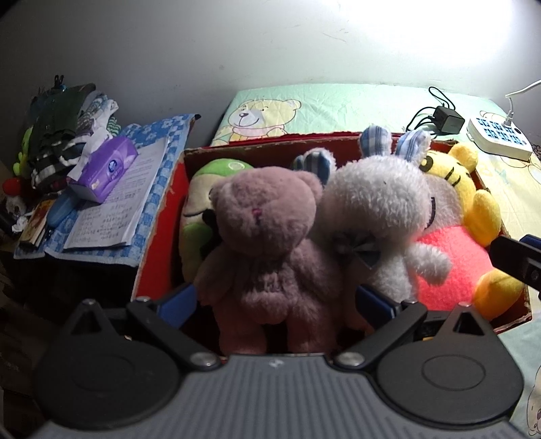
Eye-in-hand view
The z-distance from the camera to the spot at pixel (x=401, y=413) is 3.7 centimeters.
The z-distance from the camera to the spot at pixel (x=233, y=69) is 53.3 centimeters.
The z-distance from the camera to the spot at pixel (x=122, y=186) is 44.5 centimeters.
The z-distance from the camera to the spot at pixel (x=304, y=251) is 15.4 centimeters.
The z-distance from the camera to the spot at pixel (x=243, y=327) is 17.4 centimeters.
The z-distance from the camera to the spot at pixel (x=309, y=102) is 49.4 centimeters.
